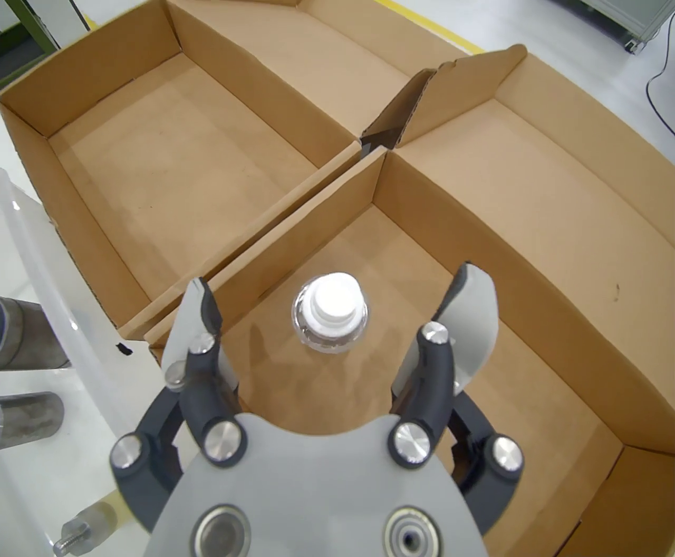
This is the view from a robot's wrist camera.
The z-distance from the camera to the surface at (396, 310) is 0.216 m.
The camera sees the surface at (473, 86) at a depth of 0.215 m.
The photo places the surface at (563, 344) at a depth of 0.176 m.
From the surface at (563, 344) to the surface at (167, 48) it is 0.522 m.
